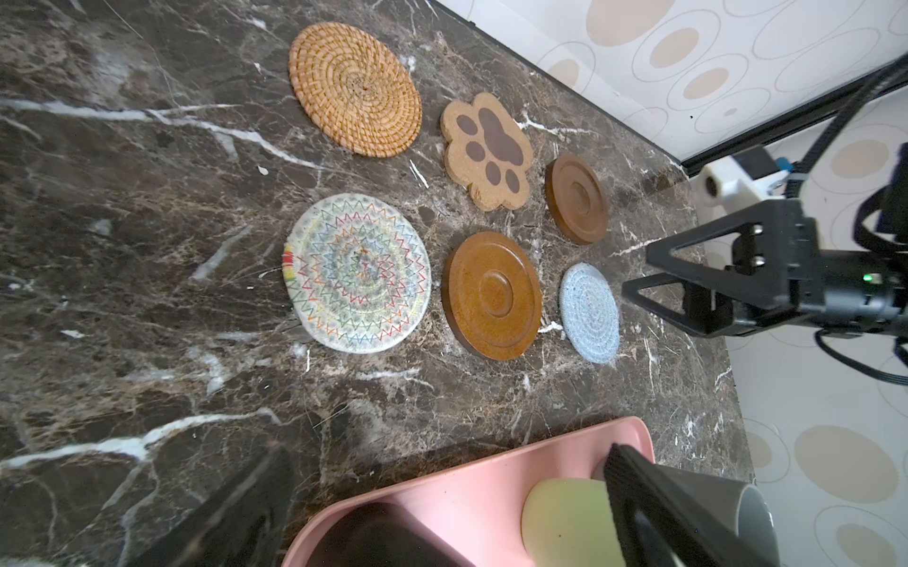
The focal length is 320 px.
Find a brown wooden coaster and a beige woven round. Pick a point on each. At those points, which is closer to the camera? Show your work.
Brown wooden coaster: pixel (490, 282), depth ≈ 28.9 cm
Beige woven round: pixel (354, 89), depth ≈ 25.1 cm
Depths: 25.1 < 28.9
Answer: beige woven round
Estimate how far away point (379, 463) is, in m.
0.211
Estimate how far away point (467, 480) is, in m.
0.240
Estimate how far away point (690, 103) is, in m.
0.546
